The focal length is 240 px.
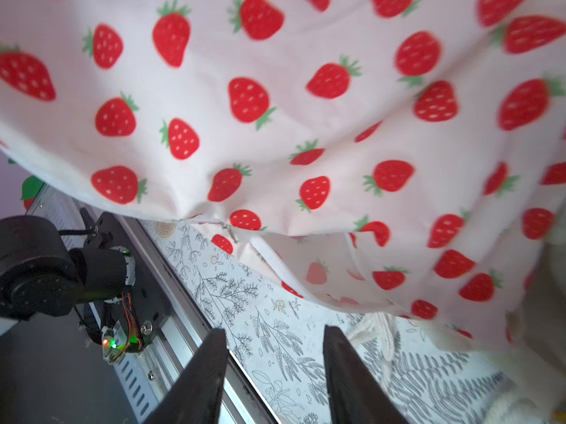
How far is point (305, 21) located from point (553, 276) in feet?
0.666

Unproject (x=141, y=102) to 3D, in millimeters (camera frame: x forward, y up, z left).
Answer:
(95, 42, 59)

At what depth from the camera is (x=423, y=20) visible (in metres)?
0.093

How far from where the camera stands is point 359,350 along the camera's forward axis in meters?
0.209

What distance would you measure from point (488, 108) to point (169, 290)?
0.324m

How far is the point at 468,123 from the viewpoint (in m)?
0.104

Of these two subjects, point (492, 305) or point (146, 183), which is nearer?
point (146, 183)

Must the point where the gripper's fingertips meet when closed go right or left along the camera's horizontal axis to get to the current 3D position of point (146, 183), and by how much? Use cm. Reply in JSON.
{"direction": "left", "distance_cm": 5.8}

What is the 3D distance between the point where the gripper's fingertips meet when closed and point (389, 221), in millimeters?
75

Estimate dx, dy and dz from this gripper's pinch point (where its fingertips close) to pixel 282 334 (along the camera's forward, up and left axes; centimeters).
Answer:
(14.1, -6.3, -0.3)

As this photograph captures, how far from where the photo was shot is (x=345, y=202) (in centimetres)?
12.2

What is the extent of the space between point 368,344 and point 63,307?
11.94 inches

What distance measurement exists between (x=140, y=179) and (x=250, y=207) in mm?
52

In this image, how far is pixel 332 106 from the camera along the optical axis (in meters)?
0.102

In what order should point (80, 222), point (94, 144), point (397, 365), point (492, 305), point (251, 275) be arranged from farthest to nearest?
point (80, 222)
point (251, 275)
point (397, 365)
point (492, 305)
point (94, 144)

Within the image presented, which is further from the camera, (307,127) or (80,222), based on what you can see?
(80,222)

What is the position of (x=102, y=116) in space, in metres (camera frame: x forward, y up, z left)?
(0.094, 0.037, 0.074)

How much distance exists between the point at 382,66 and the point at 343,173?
4.4cm

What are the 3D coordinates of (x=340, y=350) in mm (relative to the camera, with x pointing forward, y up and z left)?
(80, -43, -19)

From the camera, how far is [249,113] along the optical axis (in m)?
0.098

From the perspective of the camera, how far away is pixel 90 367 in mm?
322

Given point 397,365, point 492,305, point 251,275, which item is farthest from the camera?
point 251,275

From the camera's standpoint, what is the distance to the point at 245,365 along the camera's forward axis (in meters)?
0.246

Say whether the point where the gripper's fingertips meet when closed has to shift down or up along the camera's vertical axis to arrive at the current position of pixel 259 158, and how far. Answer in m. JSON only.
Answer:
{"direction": "up", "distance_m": 0.072}

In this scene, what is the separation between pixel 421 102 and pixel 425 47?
0.065 feet

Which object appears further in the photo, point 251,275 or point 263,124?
point 251,275

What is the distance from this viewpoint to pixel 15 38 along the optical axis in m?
0.075
